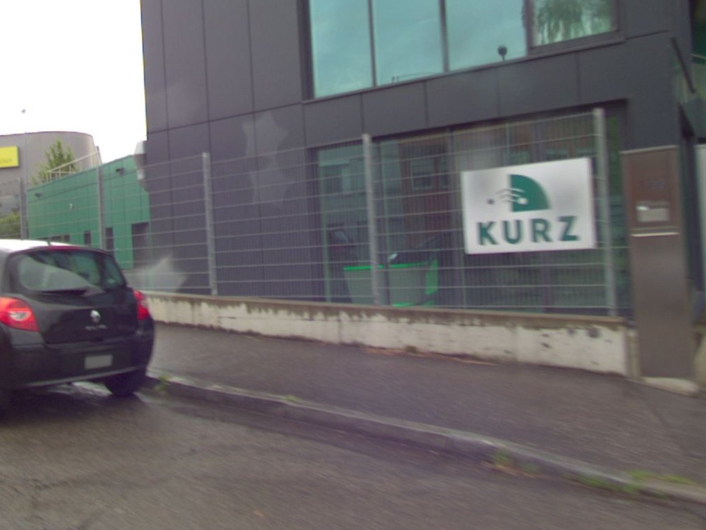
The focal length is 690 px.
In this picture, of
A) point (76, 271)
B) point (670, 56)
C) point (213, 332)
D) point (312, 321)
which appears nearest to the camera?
point (76, 271)

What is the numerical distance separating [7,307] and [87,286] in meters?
0.67

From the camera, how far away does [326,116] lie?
12842mm

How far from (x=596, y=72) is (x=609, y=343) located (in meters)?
5.33

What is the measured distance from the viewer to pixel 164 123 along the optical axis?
1453cm

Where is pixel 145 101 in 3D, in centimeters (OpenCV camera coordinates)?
(-458, -352, 1471)

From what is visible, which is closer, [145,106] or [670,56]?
[670,56]

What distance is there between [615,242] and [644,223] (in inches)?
11.2

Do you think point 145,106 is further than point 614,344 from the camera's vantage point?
Yes

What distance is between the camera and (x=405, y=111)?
40.1 ft

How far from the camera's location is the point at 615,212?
23.1 ft

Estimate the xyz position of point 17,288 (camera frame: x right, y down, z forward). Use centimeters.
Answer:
(-272, 20, 528)

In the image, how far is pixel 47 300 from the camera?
5.25m

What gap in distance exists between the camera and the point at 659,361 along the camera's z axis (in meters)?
7.53

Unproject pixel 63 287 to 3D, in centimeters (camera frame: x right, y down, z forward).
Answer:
(-238, 19, 544)

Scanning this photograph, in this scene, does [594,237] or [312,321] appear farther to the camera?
[312,321]

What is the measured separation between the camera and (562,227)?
7249mm

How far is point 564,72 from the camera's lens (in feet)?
36.3

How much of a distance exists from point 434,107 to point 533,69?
161 cm

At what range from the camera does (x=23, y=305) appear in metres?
5.16

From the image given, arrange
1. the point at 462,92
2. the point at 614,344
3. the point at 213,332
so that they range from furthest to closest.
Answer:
the point at 462,92, the point at 213,332, the point at 614,344

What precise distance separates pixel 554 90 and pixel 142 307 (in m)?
7.68

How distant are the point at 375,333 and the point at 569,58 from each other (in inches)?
222
